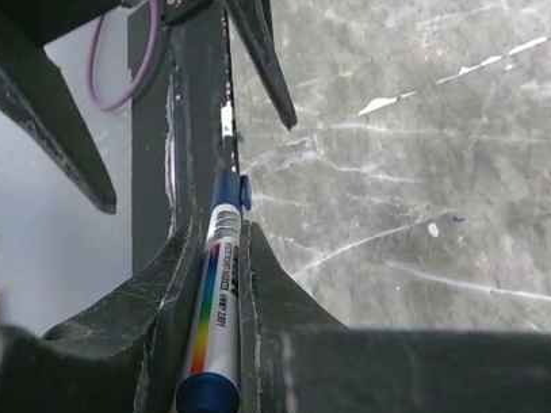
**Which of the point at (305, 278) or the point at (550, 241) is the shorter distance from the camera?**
The point at (550, 241) is the nearer one.

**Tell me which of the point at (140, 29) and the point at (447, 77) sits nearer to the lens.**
The point at (447, 77), it seems.

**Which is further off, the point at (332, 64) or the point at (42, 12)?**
The farther one is the point at (332, 64).

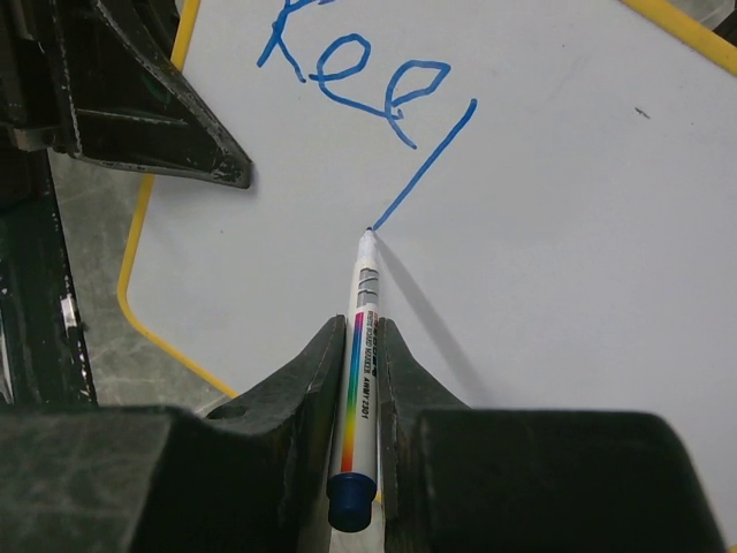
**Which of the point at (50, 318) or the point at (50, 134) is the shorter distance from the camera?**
The point at (50, 134) is the nearer one.

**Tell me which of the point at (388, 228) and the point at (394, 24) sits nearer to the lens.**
The point at (394, 24), it seems.

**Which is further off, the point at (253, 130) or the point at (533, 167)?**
The farther one is the point at (253, 130).

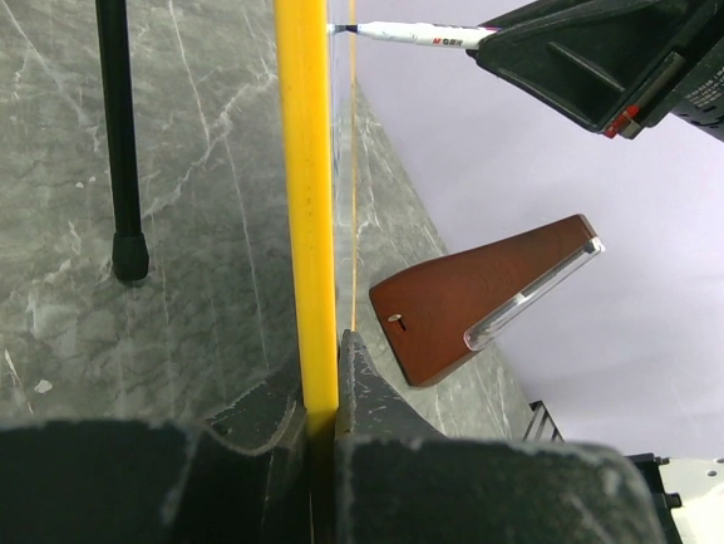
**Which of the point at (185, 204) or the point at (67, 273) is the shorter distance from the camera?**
The point at (67, 273) is the nearer one.

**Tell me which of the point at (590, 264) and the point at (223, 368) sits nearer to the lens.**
The point at (223, 368), it seems.

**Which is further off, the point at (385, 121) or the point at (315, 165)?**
The farther one is the point at (385, 121).

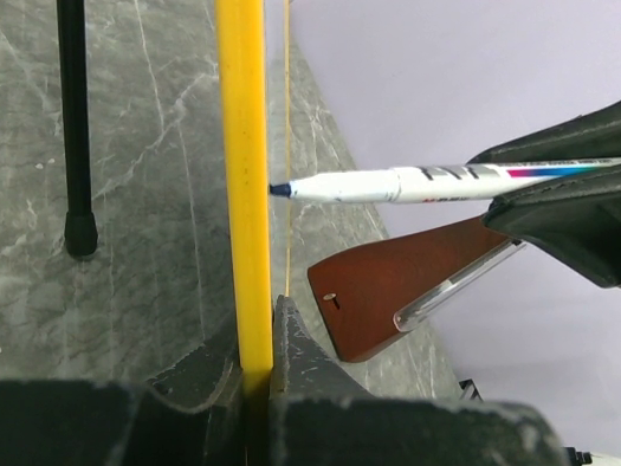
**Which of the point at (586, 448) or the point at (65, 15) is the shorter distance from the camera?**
The point at (65, 15) is the nearer one.

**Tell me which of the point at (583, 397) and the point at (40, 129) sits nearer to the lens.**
The point at (40, 129), it seems.

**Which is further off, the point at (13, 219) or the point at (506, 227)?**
The farther one is the point at (13, 219).

